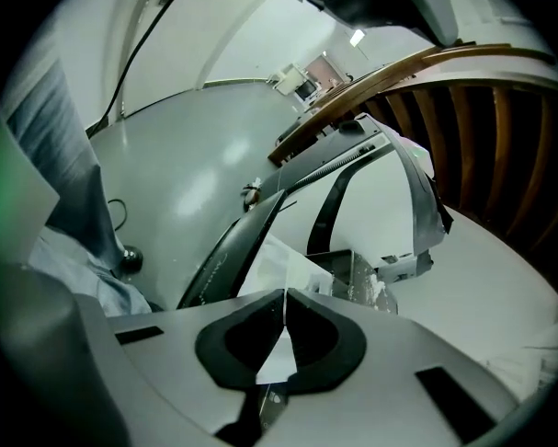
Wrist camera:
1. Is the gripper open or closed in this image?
It appears closed.
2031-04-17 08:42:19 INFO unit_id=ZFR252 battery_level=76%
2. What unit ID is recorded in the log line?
The unit ID recorded in the log line is ZFR252.
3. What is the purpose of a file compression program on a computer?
A file compression program reduces the amount of storage space that files occupy.
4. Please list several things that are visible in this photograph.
Gripper, white table, wooden slats, grey floor, cable, person's clothing
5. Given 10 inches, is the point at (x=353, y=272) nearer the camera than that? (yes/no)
yes
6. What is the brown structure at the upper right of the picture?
It is a wooden structure with a row of vertical slats.
